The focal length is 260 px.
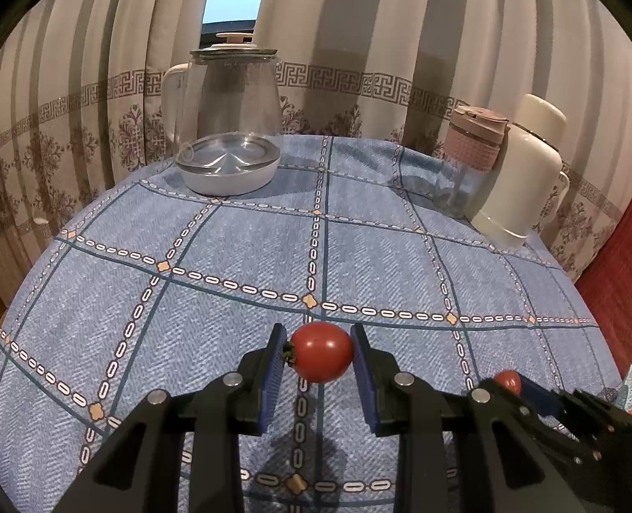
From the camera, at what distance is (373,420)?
65 millimetres

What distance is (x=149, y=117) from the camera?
0.380 meters

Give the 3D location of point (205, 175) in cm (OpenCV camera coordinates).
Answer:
(-13.5, -10.1, 28.4)

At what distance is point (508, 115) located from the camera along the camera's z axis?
0.365 metres

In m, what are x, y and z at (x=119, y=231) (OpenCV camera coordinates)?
(-0.198, -0.027, 0.203)

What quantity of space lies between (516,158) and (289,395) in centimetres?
39.7

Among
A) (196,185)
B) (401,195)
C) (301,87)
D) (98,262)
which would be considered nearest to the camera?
(98,262)

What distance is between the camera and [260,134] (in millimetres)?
341

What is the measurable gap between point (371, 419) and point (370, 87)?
47.6 centimetres

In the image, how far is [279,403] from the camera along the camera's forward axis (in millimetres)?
132

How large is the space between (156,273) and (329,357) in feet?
0.529

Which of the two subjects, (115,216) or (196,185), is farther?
(196,185)

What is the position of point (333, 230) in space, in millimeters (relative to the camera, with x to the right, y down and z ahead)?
(19, -27, 269)

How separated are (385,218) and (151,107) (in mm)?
485

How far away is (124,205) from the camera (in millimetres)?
232

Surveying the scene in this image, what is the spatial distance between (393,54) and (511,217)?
327 millimetres

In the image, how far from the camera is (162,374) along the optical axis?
0.127 meters

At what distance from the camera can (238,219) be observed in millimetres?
262

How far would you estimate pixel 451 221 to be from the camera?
34.8 centimetres

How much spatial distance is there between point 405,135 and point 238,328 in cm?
48.8

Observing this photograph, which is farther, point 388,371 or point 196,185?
point 196,185

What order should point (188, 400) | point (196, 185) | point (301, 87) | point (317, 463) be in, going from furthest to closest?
1. point (301, 87)
2. point (196, 185)
3. point (317, 463)
4. point (188, 400)

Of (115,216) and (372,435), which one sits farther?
(115,216)
